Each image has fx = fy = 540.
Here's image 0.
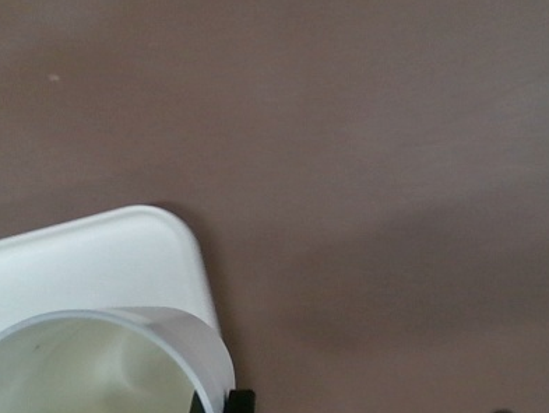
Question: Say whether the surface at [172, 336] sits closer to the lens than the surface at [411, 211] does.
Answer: yes

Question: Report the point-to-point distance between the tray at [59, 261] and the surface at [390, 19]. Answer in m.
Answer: 0.242 meters

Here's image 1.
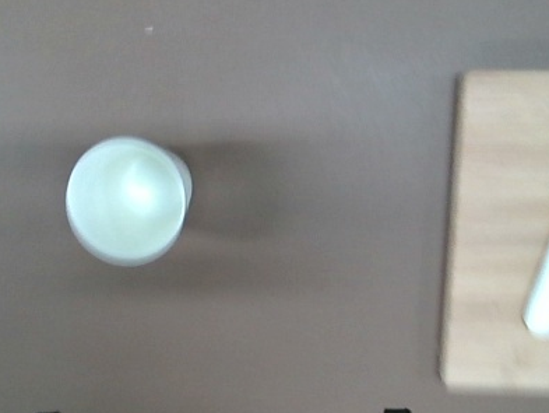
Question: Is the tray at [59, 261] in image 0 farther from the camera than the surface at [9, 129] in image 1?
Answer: no

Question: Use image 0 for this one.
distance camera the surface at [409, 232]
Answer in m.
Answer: 0.313 meters

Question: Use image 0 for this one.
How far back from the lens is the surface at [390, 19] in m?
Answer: 0.313 meters

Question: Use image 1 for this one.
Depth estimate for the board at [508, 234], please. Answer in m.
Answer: 0.398 meters

